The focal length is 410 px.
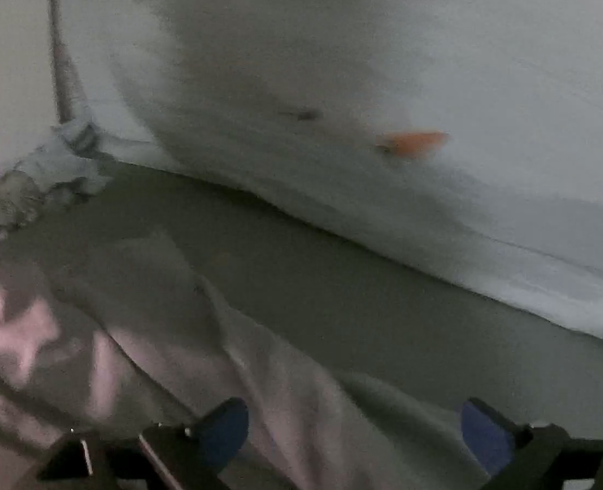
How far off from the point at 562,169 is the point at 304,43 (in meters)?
0.286

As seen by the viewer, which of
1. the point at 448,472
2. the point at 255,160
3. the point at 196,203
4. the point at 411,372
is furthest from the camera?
the point at 196,203

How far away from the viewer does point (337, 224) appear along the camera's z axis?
471 millimetres

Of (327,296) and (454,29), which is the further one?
(327,296)

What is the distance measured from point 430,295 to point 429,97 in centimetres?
23.1

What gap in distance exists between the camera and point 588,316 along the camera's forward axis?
1.124ft

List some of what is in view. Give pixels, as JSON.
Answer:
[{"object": "patterned blue-white cloth", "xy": [18, 198]}]

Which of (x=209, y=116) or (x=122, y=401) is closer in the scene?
(x=122, y=401)

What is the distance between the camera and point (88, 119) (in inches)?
26.26

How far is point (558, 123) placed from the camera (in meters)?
0.298

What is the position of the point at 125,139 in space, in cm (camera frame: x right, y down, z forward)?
(-31.1, -19.0, 65.1)

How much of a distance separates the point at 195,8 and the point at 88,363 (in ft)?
1.408

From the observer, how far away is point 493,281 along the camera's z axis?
0.393 m

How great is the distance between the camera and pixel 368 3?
344mm

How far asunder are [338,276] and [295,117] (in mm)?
202

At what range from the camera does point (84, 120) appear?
2.178ft

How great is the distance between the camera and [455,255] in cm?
40.4

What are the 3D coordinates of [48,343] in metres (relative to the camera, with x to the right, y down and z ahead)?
(-0.286, 0.097, 0.378)
